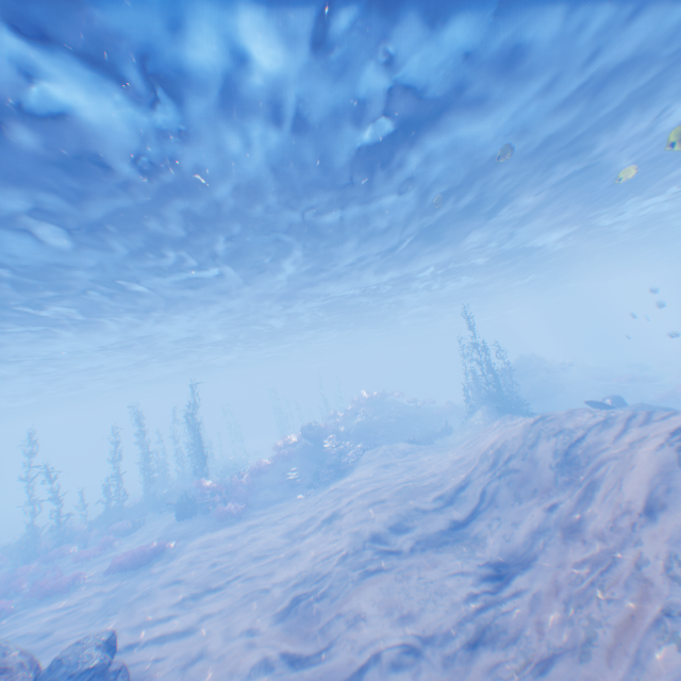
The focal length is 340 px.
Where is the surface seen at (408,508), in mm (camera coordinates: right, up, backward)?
(2191, -5433, -11039)

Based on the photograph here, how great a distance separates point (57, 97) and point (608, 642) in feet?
44.9

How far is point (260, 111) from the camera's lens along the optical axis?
28.8 ft

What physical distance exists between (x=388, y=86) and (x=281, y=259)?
1033 cm

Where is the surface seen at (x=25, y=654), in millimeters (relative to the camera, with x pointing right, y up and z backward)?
(-6732, -6709, -7266)

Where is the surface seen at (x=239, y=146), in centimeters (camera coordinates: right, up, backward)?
(-289, 557, -977)

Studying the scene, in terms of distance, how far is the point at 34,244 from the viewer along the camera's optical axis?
11992 mm

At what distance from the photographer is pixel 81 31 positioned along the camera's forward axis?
624 centimetres

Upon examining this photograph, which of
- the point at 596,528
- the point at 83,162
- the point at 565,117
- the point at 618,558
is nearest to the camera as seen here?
the point at 618,558

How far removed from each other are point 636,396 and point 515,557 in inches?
982

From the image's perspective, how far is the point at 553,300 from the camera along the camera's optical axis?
65.2 metres

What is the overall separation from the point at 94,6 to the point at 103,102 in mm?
2029

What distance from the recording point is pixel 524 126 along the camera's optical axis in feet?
38.8

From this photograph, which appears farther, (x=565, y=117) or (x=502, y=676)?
(x=565, y=117)

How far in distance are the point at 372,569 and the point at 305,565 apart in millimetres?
2685

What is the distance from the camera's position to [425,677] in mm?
5605

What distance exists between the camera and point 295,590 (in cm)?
933

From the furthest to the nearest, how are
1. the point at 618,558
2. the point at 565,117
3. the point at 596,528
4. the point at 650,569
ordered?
the point at 565,117 > the point at 596,528 > the point at 618,558 > the point at 650,569

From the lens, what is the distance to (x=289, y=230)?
49.9 ft

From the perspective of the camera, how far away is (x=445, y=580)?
7.73m

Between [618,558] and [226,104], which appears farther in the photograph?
[226,104]

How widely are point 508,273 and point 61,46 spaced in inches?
1382

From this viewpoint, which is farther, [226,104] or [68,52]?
[226,104]
